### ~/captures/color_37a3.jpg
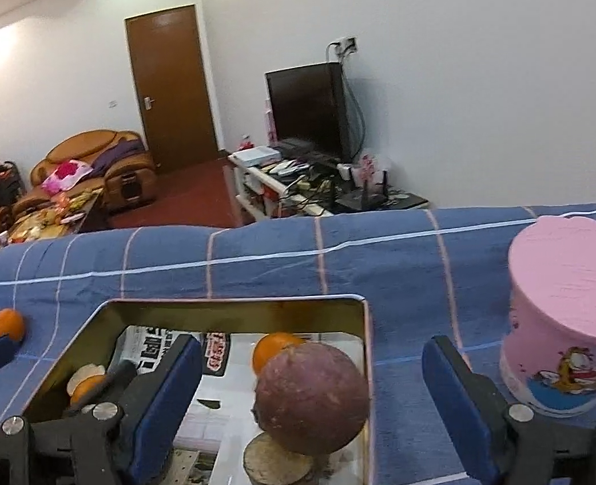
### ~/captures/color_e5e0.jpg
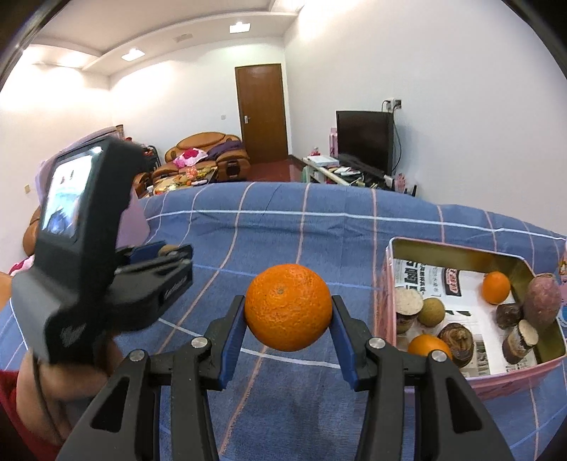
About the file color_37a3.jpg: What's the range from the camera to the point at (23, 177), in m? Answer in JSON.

{"answer_m": 3.24}

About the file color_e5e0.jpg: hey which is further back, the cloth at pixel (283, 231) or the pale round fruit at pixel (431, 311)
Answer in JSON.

{"answer": "cloth"}

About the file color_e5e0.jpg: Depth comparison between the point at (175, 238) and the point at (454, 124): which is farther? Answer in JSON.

{"answer": "point at (454, 124)"}

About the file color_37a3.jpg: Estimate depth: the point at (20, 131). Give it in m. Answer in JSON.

{"answer_m": 3.06}

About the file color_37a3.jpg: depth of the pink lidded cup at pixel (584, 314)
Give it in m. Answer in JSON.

{"answer_m": 0.12}

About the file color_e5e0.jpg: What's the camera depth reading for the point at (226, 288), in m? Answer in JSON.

{"answer_m": 0.23}

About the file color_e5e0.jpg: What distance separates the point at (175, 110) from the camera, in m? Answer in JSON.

{"answer_m": 3.12}

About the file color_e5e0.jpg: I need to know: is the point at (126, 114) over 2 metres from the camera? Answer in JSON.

{"answer": true}

